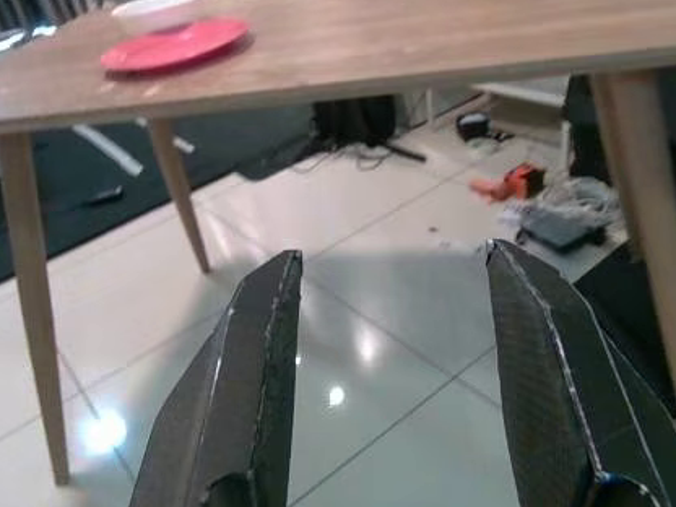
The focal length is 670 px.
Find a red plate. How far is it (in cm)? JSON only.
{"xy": [202, 39], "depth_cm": 87.2}
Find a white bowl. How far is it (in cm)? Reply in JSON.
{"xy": [163, 10], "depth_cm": 100.2}
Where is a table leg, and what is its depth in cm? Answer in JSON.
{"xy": [21, 164], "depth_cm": 93.7}
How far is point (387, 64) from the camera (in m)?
0.67
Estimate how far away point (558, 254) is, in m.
1.48
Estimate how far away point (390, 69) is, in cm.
65.8
